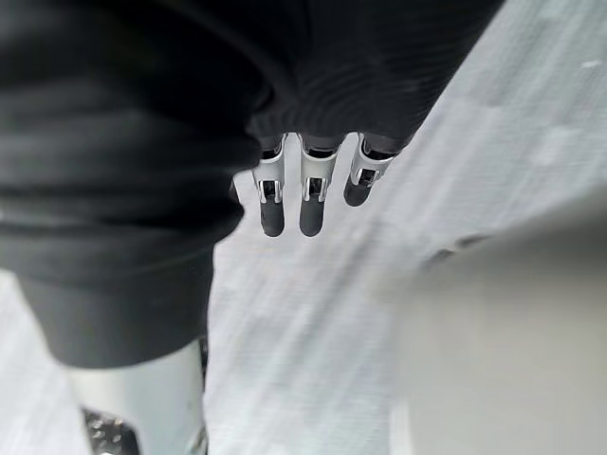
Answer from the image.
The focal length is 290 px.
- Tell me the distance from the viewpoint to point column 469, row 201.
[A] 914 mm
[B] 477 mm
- B
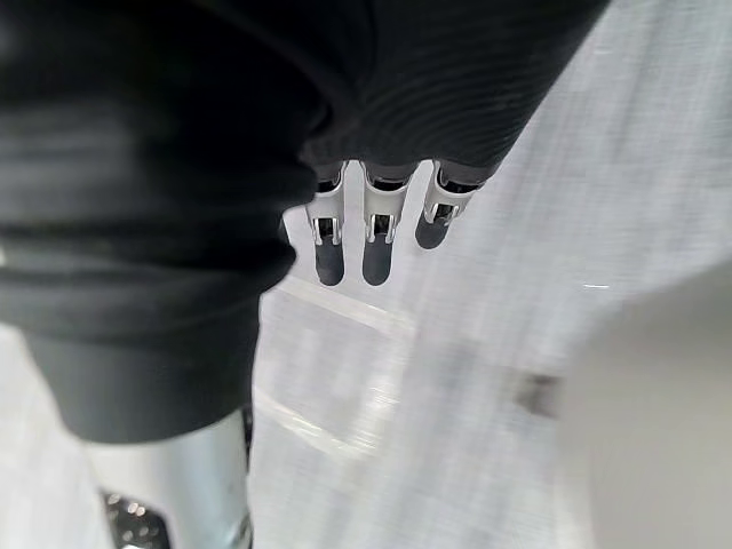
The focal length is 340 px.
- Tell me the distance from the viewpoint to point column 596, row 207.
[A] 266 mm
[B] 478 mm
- B
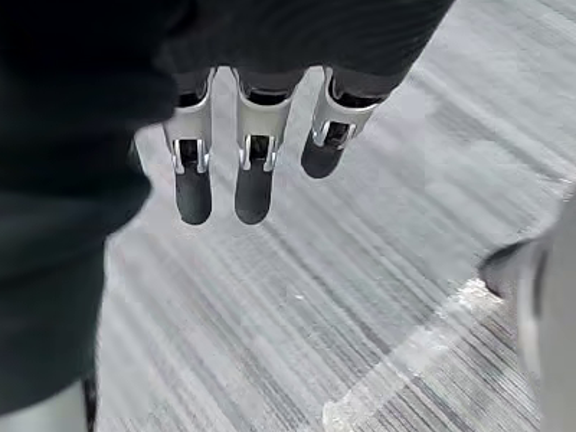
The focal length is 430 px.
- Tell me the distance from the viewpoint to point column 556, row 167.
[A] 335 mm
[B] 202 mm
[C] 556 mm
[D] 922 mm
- C
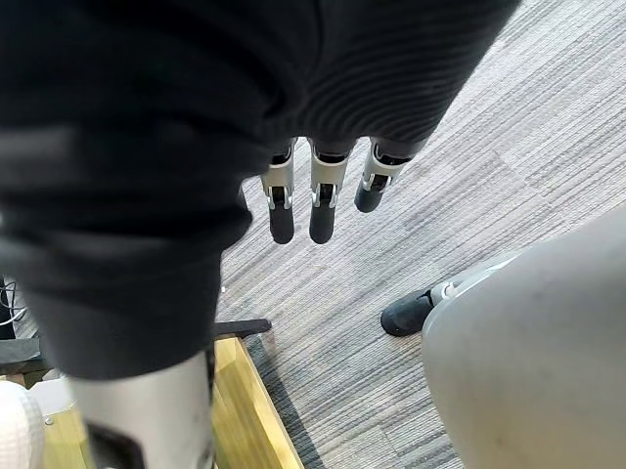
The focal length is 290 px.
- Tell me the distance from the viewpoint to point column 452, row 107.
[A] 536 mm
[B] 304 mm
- A
